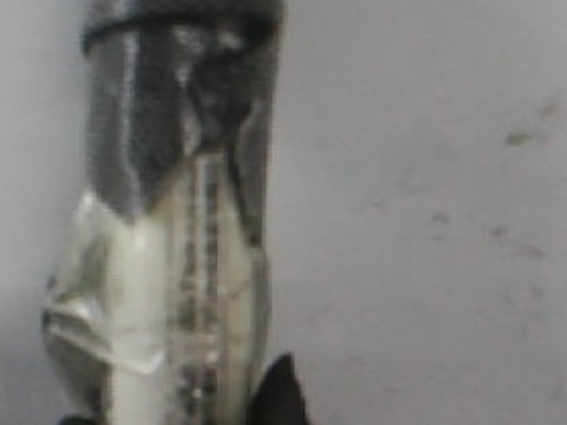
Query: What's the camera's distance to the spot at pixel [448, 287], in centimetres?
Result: 12.5 centimetres
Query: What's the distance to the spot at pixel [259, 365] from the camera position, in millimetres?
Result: 106 millimetres
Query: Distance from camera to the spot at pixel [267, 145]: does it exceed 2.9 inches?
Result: yes
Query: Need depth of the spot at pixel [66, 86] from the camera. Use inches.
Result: 4.7 inches
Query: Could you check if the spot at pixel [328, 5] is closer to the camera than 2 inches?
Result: no
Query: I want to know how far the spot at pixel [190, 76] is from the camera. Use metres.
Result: 0.097 metres
